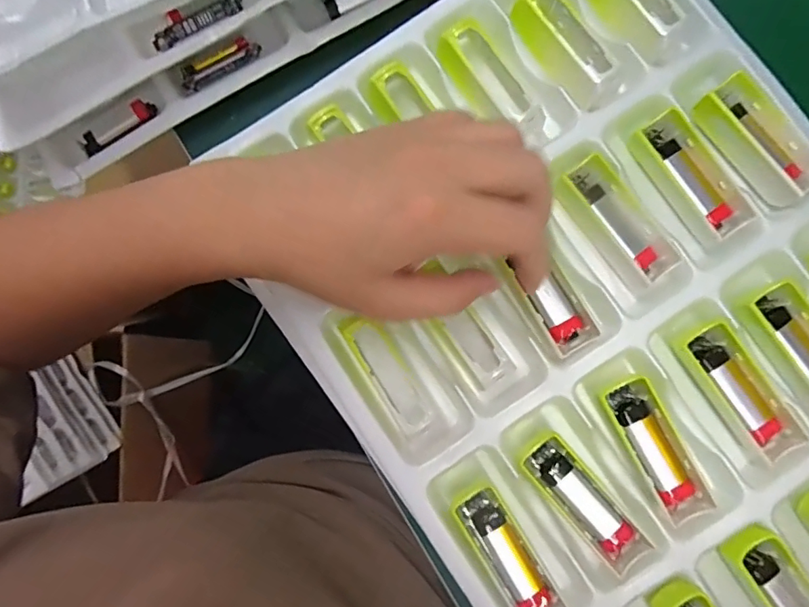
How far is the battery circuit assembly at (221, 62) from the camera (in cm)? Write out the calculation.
Edges: (181, 87), (259, 44)
Real span ≈ 7.2 cm
Span in pixels = sqrt((259 - 181)^2 + (87 - 44)^2) = 89 px
Focal length ≈ 500 px
Distance = focal length * real span / span in pixels = 500 * 7.2 / 89 = 40.4 cm
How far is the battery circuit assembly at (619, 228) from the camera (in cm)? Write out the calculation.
Edges: (579, 170), (653, 266)
Real span ≈ 7.0 cm
Span in pixels = sqrt((653 - 579)^2 + (266 - 170)^2) = 121 px
Distance = focal length * real span / span in pixels = 500 * 7.0 / 121 = 28.9 cm
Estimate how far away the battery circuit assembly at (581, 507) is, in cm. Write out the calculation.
Edges: (537, 448), (625, 546)
Real span ≈ 7.4 cm
Span in pixels = sqrt((625 - 537)^2 + (546 - 448)^2) = 132 px
Distance = focal length * real span / span in pixels = 500 * 7.4 / 132 = 28.0 cm
